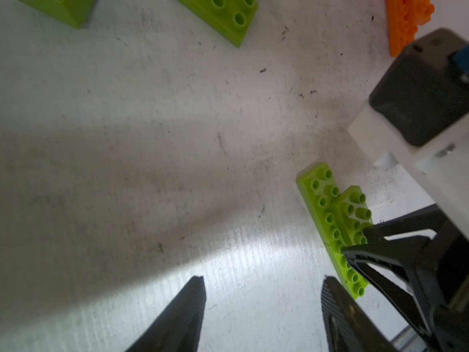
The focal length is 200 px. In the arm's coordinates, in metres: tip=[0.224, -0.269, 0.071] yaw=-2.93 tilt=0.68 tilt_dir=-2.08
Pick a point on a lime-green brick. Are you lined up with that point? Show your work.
Lime-green brick: at (340, 226)
Where the gripper would land, going straight down: (228, 250)
Gap right in the image ≈ 0.095 m
Gap up in the image ≈ 0.010 m
Image right, in the arm's axes = (cos(yaw), sin(yaw)) = (cos(-2.93), sin(-2.93)) = (-0.978, -0.210)
Image up, in the arm's axes = (-sin(yaw), cos(yaw)) = (0.210, -0.978)
Move = gap right × image right + gap up × image up = 0.095 × (-0.978, -0.210) + 0.010 × (0.210, -0.978) = (-0.091, -0.030) m
Goal = tip + move = (0.224, -0.269) + (-0.091, -0.030) = (0.133, -0.299) m
Length of the move = √((-0.091)² + (-0.030)²) = 0.096 m
Lined up (within 0.02 m)? 0.096 ≥ 0.02, so no
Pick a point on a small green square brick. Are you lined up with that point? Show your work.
Small green square brick: at (228, 15)
Where the gripper would land, going straight down: (228, 250)
Gap right in the image ≈ -0.004 m
Gap up in the image ≈ 0.153 m
Image right, in the arm's axes = (cos(yaw), sin(yaw)) = (cos(-2.93), sin(-2.93)) = (-0.978, -0.210)
Image up, in the arm's axes = (-sin(yaw), cos(yaw)) = (0.210, -0.978)
Move = gap right × image right + gap up × image up = -0.004 × (-0.978, -0.210) + 0.153 × (0.210, -0.978) = (0.036, -0.149) m
Goal = tip + move = (0.224, -0.269) + (0.036, -0.149) = (0.260, -0.418) m
Length of the move = √(0.036² + (-0.149)²) = 0.153 m
Lined up (within 0.02 m)? 0.153 ≥ 0.02, so no
